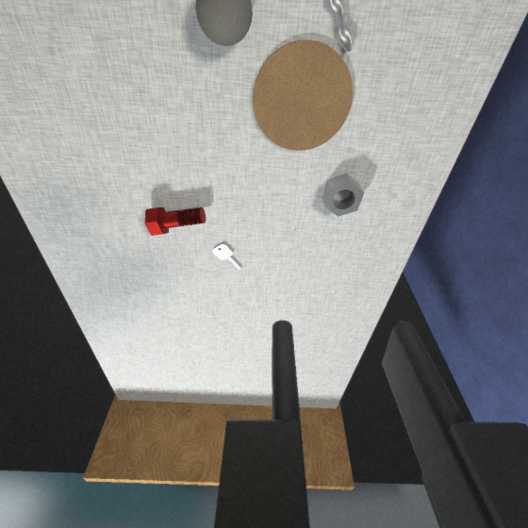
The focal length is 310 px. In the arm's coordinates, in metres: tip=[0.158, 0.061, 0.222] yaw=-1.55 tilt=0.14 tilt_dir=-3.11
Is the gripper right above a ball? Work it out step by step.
Ball: at (224, 20)
Where the gripper would land: (294, 120)
Gap right in the picture ≈ -0.057 m
Gap up in the picture ≈ 0.079 m
Picture right, in the arm's axes = (cos(yaw), sin(yaw)) = (cos(-1.55), sin(-1.55)) = (0.021, -1.000)
Picture up, in the arm's axes = (-sin(yaw), cos(yaw)) = (1.000, 0.021)
Move = gap right × picture right + gap up × picture up = -0.057 × (0.021, -1.000) + 0.079 × (1.000, 0.021) = (0.078, 0.059) m
New position = tip + move = (0.158, 0.061) + (0.078, 0.059) = (0.236, 0.120) m
Distance to move = √(0.078² + 0.059²) = 0.098 m
Lined up (within 0.02 m)? 0.098 ≥ 0.02, so no
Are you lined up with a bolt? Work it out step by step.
Bolt: at (172, 219)
Where the gripper would land: (294, 120)
Gap right in the picture ≈ -0.135 m
Gap up in the picture ≈ -0.102 m
Picture right, in the arm's axes = (cos(yaw), sin(yaw)) = (cos(-1.55), sin(-1.55)) = (0.021, -1.000)
Picture up, in the arm's axes = (-sin(yaw), cos(yaw)) = (1.000, 0.021)
Move = gap right × picture right + gap up × picture up = -0.135 × (0.021, -1.000) + (-0.102) × (1.000, 0.021) = (-0.105, 0.133) m
New position = tip + move = (0.158, 0.061) + (-0.105, 0.133) = (0.053, 0.194) m
Distance to move = √((-0.105)² + 0.133²) = 0.169 m
Lined up (within 0.02 m)? 0.169 ≥ 0.02, so no
